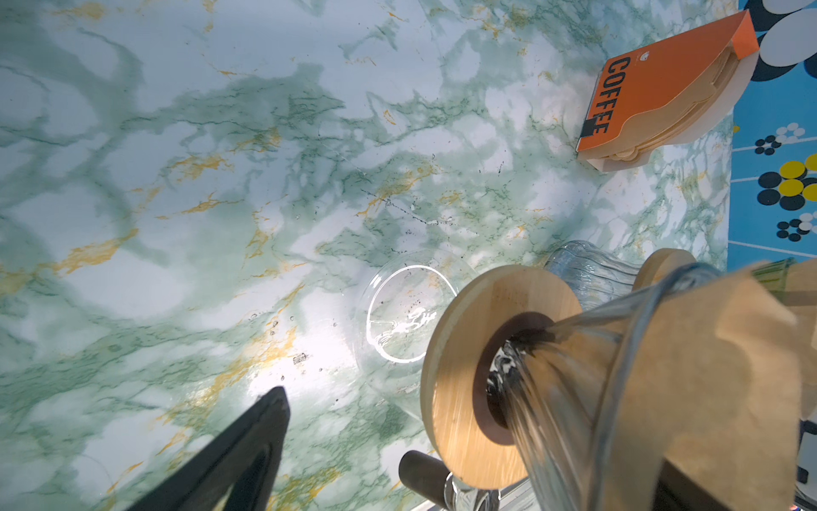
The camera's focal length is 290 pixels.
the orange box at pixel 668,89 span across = 10 cm.
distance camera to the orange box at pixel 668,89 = 26 cm.
